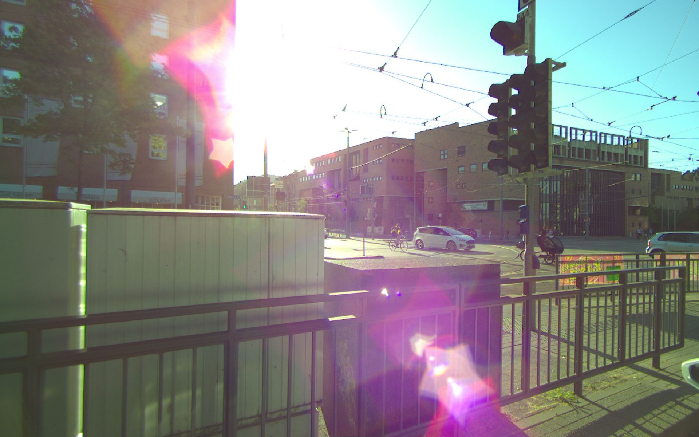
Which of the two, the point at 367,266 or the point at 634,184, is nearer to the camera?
the point at 367,266

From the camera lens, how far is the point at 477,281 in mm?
9959

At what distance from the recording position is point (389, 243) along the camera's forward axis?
2450 centimetres

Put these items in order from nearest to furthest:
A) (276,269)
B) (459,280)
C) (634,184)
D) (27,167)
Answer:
1. (459,280)
2. (276,269)
3. (27,167)
4. (634,184)

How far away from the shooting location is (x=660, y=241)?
17.4 m

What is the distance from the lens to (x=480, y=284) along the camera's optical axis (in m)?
9.33

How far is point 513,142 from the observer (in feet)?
16.7

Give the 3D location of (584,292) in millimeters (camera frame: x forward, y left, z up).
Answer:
(7383, -4795, -1412)

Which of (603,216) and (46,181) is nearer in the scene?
(46,181)

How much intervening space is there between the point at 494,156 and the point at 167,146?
25.7 m

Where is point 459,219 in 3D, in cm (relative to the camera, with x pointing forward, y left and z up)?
(6130, -1845, 34)

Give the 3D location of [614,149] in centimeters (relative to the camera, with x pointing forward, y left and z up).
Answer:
(7335, -5365, 1403)

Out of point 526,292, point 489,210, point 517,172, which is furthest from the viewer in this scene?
point 489,210

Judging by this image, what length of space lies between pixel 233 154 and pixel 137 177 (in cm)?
672

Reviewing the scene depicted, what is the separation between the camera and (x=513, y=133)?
5.24 m

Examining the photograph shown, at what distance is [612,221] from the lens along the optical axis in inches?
2731

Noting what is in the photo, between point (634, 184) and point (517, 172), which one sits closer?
point (517, 172)

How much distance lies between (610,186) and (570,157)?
9.33m

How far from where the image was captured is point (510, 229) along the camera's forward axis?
204ft

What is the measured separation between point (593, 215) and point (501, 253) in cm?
5922

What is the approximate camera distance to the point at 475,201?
6613cm

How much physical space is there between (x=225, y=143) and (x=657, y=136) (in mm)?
25980

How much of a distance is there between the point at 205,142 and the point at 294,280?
67.2 ft
